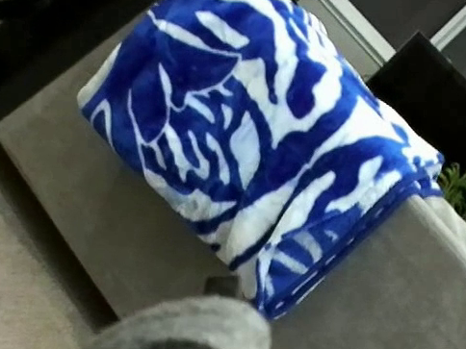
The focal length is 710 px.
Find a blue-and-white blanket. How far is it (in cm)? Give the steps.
Position in the image: (228, 103)
Opposite edges: (174, 209), (342, 57)
Size in pixels = sqrt((342 - 174)^2 + (209 - 57)^2) = 227 px
Real size ≈ 41.4 cm
Distance from the camera = focal length * real size / size in pixels = 710 * 41.4 / 227 = 129.5 cm
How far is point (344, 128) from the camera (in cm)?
120.5
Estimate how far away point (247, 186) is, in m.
1.238
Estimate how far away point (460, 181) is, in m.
3.776
